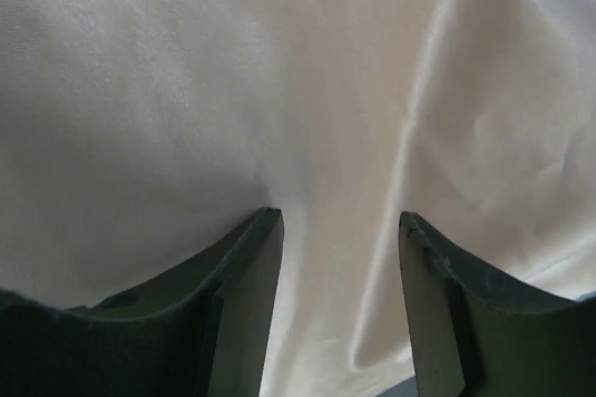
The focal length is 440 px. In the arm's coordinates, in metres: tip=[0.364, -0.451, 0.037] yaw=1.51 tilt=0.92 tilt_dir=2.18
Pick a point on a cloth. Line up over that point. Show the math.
Cloth: pixel (348, 61)
Spot straight below the gripper: (303, 203)
Offset right in the image ≈ 0.021 m
Offset up in the image ≈ 0.049 m
Image right, in the arm's axes = (cos(yaw), sin(yaw)) = (cos(1.51), sin(1.51)) = (0.061, 0.998)
Image up, in the arm's axes = (-sin(yaw), cos(yaw)) = (-0.998, 0.061)
Move = offset right × image right + offset up × image up = 0.021 × (0.061, 0.998) + 0.049 × (-0.998, 0.061) = (-0.048, 0.024) m
New position = tip + move = (0.364, -0.451) + (-0.048, 0.024) = (0.316, -0.427) m
Distance to move = √((-0.048)² + 0.024²) = 0.054 m
Lined up before moving (within 0.02 m)? 0.054 ≥ 0.02, so no
